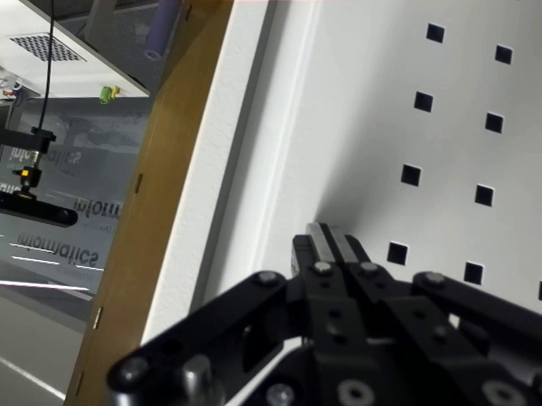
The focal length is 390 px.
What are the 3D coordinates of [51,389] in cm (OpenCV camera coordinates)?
(-119.2, 101.5, 203.2)

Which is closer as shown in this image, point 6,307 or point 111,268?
point 111,268

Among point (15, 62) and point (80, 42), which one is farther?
point (15, 62)

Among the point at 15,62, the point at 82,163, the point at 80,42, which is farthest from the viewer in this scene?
the point at 82,163

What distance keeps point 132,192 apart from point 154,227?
10.25 inches

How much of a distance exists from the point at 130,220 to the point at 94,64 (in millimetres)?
757

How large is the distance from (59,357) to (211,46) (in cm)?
185.4

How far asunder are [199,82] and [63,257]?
1.33 metres

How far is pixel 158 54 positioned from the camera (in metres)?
2.04

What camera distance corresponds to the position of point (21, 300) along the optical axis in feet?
7.61

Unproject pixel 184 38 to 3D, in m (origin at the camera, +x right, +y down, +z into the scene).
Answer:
(-0.466, -0.893, 2.061)

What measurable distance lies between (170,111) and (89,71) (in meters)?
0.43

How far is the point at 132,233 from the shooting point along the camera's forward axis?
5.947ft

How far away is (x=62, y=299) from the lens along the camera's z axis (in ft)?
7.02

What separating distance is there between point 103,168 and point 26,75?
67.0 cm

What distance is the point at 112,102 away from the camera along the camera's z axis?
7.842ft

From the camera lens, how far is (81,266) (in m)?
2.14

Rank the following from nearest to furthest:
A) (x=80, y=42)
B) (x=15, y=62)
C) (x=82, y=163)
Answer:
(x=80, y=42) < (x=15, y=62) < (x=82, y=163)

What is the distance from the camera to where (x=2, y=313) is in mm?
2371

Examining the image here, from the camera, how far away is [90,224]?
2207 millimetres

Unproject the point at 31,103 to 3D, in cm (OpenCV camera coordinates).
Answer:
(-153.4, -64.0, 238.9)

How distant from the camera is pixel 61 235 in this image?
2.31 meters

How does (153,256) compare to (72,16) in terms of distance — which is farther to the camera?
(72,16)
